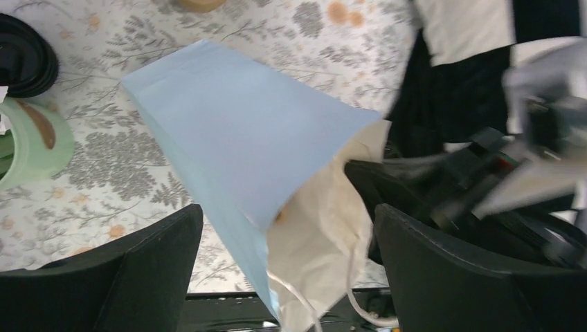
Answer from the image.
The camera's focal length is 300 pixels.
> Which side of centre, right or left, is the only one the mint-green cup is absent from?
right
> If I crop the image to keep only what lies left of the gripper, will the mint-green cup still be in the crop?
yes
